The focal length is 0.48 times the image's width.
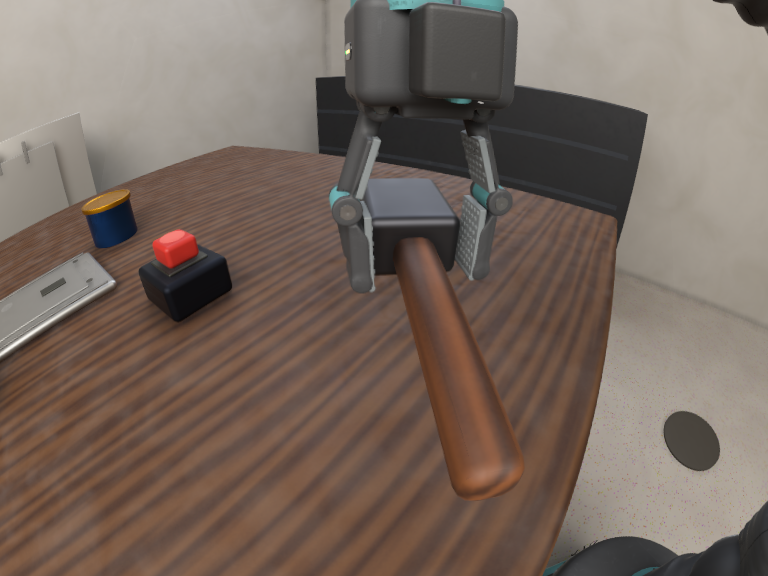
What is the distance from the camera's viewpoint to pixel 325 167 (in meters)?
0.902

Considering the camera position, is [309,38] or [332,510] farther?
[309,38]

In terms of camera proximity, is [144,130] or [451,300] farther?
[144,130]

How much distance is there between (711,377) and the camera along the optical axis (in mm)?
1219

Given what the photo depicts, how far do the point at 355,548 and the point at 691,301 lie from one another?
8.108ft

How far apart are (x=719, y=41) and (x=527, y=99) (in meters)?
1.266

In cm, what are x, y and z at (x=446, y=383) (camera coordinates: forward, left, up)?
(12.6, -2.2, -3.4)

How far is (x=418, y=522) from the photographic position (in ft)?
0.678

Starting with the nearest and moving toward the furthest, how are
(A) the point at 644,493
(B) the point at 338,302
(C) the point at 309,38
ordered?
(B) the point at 338,302 < (A) the point at 644,493 < (C) the point at 309,38

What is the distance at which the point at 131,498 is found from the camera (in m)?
0.199

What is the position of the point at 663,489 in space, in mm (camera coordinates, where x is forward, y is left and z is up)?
(845, -928, -669)

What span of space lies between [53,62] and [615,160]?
100.78 inches

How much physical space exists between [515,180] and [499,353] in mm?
1447

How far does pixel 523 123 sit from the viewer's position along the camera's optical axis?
4.687 ft

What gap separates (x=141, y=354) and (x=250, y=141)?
221.9cm

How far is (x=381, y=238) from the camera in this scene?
0.205 metres

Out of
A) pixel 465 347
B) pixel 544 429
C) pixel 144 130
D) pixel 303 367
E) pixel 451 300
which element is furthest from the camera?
pixel 144 130

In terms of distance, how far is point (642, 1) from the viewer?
3.856 ft

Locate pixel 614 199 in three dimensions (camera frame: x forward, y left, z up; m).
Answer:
(1.347, -0.996, 0.382)

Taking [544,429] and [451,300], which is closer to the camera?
[451,300]

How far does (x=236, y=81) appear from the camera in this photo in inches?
75.36

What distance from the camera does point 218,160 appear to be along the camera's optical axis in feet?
3.441

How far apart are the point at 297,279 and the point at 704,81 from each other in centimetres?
222.2
